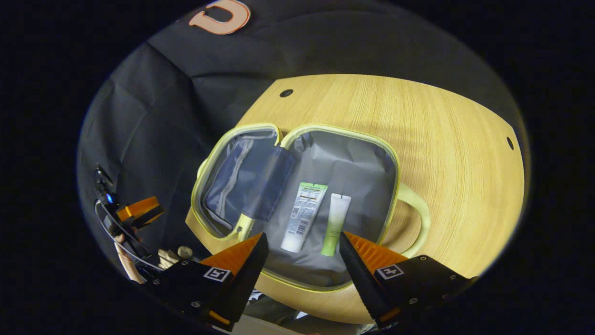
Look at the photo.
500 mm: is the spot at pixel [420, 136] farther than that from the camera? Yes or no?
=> No.
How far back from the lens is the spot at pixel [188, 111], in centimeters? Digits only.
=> 61.0
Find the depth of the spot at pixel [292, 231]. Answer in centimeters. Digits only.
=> 22.7
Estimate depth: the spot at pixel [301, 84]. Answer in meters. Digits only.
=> 0.498
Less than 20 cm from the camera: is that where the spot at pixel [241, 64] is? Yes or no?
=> No.
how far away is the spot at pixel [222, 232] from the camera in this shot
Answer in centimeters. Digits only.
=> 27.4
